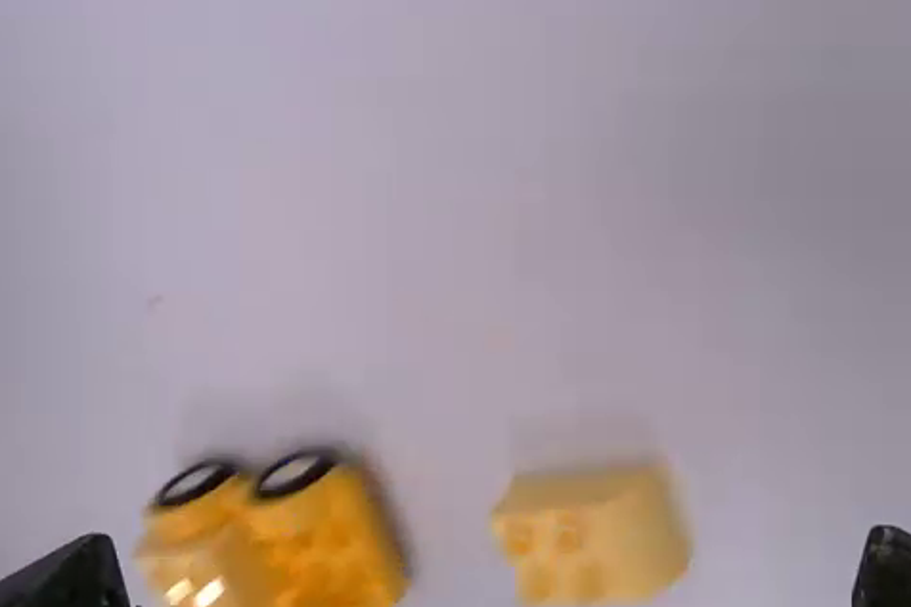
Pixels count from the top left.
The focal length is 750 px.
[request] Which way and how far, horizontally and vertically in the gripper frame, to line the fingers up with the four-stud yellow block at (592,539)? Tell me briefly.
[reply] Move 27 mm right and 71 mm down.
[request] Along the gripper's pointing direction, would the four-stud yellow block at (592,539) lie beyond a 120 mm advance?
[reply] no
